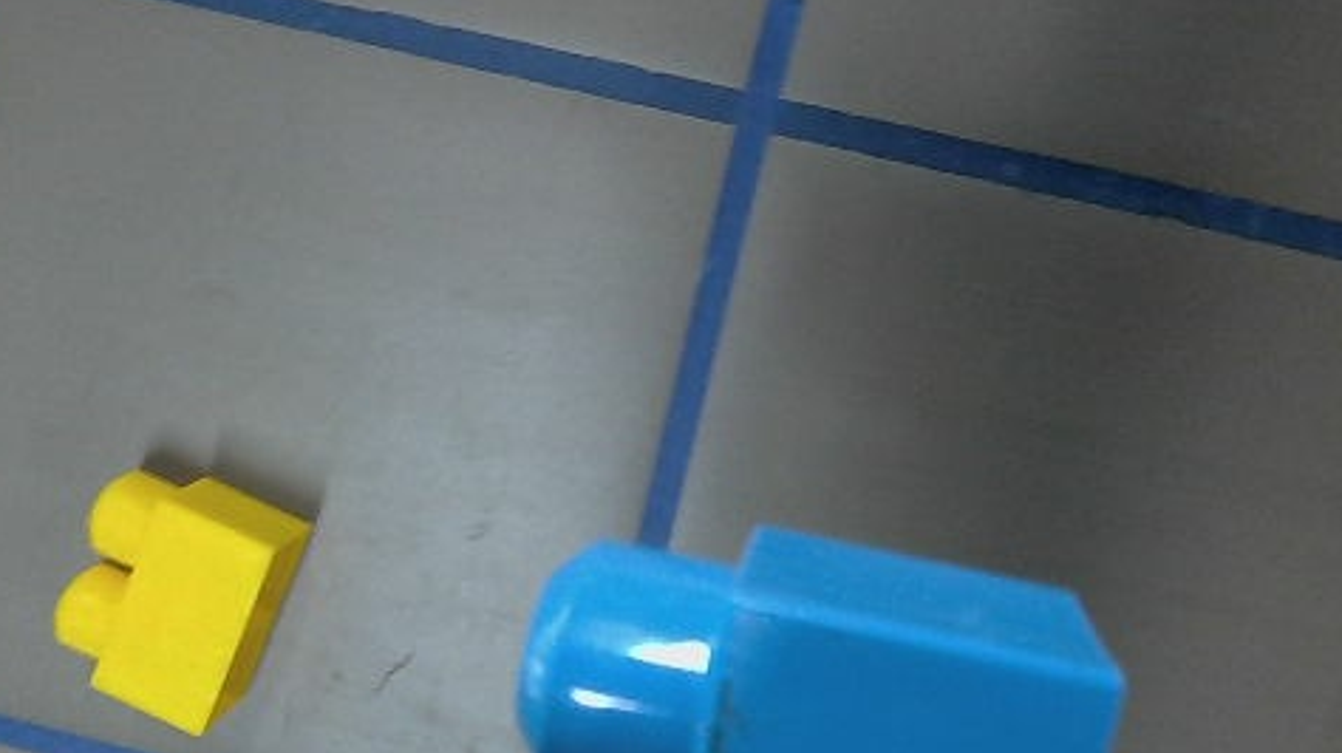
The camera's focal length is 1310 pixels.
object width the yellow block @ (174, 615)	5.4 cm
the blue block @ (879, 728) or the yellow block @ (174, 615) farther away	the yellow block
